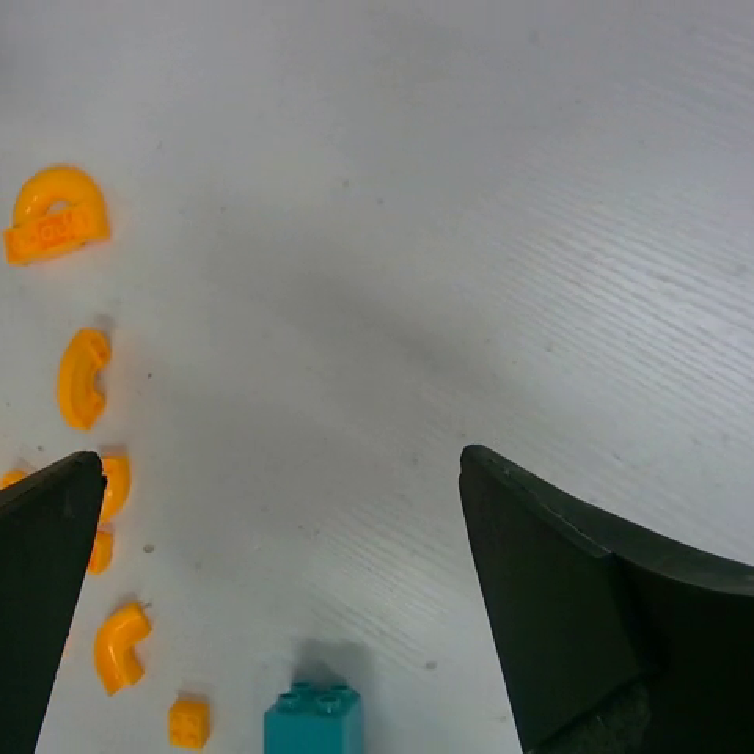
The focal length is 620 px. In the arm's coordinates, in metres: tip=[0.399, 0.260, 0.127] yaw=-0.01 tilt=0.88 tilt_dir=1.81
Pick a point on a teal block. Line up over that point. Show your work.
Teal block: at (316, 723)
Going straight down, the gripper lands at: (361, 422)
Gap right in the image ≈ -0.014 m
Gap up in the image ≈ -0.109 m
Image right, in the arm's axes = (cos(yaw), sin(yaw)) = (cos(-0.01), sin(-0.01)) = (1.000, -0.010)
Image up, in the arm's axes = (-sin(yaw), cos(yaw)) = (0.010, 1.000)
Move = gap right * image right + gap up * image up = -0.014 * (1.000, -0.010) + (-0.109) * (0.010, 1.000) = (-0.015, -0.109) m
Target = tip + move = (0.399, 0.260) + (-0.015, -0.109) = (0.384, 0.151) m
Distance to move = sqrt((-0.015)^2 + (-0.109)^2) = 0.110 m
Lined up already (within 0.02 m)? 0.110 >= 0.02, so no
